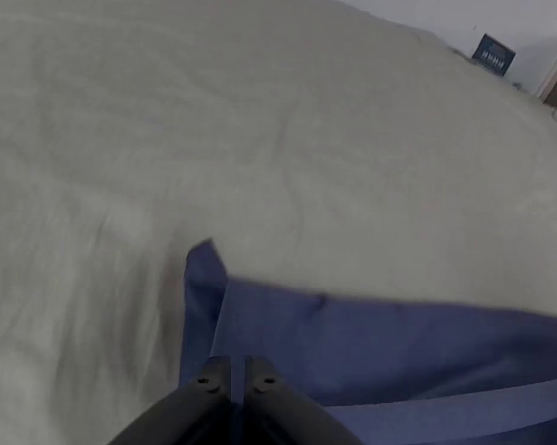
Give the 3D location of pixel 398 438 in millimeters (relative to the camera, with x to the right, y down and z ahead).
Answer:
(59, 101, 134)

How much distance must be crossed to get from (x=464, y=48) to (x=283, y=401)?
136.7 centimetres

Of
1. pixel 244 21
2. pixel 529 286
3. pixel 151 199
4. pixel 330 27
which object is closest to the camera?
pixel 151 199

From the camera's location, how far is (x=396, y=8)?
95.7 centimetres

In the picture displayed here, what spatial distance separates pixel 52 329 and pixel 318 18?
722mm

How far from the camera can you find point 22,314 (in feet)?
0.475

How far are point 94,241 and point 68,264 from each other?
0.022m

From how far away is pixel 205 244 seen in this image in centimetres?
21.3

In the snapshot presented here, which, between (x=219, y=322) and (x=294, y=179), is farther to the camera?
(x=294, y=179)

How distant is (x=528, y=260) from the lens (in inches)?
13.38

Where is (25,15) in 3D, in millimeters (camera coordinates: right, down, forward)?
(-352, -299, 329)

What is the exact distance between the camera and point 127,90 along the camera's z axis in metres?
0.286

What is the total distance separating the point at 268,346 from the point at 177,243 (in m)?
0.085

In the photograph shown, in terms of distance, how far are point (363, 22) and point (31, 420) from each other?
0.928 m

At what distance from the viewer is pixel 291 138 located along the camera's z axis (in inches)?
12.35

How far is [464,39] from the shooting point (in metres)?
1.012

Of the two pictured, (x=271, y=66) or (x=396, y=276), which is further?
(x=271, y=66)

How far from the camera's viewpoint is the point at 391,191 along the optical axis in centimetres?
31.5

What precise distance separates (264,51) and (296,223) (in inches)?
11.38

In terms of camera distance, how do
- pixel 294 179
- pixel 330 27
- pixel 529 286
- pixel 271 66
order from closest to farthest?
pixel 294 179, pixel 529 286, pixel 271 66, pixel 330 27

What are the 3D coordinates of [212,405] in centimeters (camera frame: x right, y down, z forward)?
(-1.6, 4.9, 8.0)

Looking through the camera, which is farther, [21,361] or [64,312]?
[64,312]

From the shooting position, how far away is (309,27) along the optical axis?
564 mm
